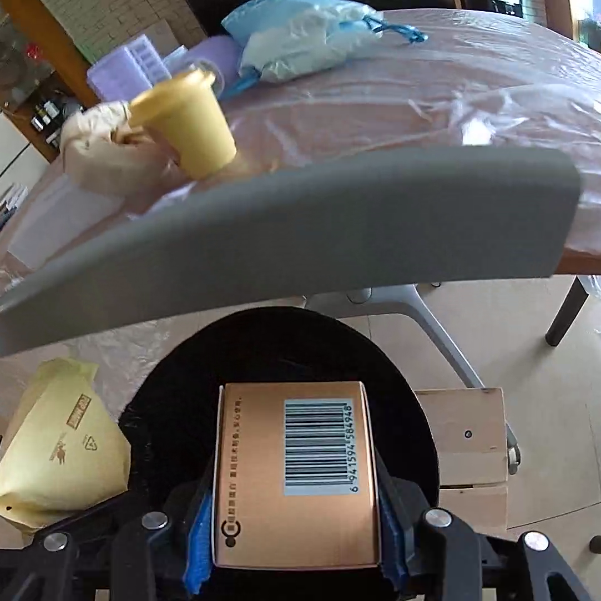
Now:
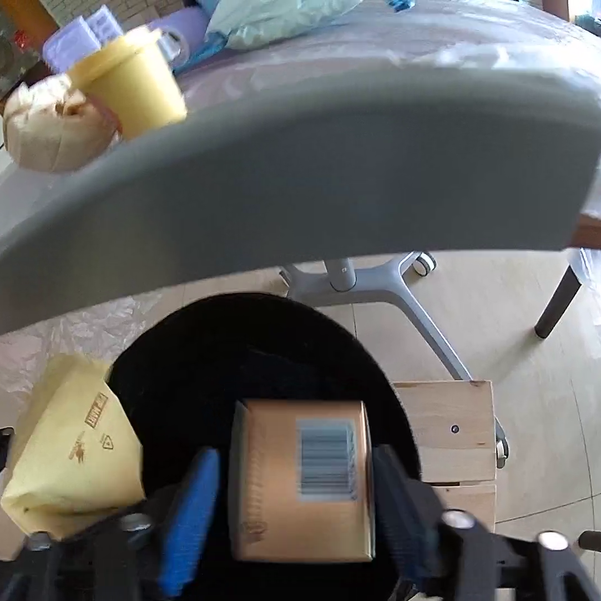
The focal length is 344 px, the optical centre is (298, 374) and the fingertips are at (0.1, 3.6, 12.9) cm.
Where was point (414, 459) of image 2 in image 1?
[432, 462]
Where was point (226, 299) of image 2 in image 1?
[248, 313]
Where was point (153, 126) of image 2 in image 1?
[210, 163]
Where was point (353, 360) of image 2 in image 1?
[364, 361]
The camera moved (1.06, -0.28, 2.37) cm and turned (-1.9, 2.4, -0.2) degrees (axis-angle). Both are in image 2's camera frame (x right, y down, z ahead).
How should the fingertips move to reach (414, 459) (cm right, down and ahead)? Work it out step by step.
Same point in image 1: (432, 462)
Lens distortion: too large to triangulate
Depth by eye ≈ 14.8 cm
Right of the camera ≈ 5.3 cm
Down from the camera ≈ 3.9 cm
From the fingertips = (right, down, depth) - fingertips = (5.3, 3.9, 14.8) - (0.1, 3.6, 12.9) = (5.2, 0.3, 1.9) cm
Would closing now pinch that exact spot? no
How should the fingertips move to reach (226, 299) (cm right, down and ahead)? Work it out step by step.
Same point in image 1: (248, 313)
Lens distortion: too large to triangulate
Depth by eye ≈ 20.8 cm
Right of the camera ≈ -4.5 cm
Down from the camera ≈ -4.7 cm
From the fingertips = (right, down, depth) - fingertips = (-4.5, -4.7, 20.8) - (0.1, 3.6, 12.9) = (-4.6, -8.3, 7.9) cm
Would closing now pinch that exact spot? no
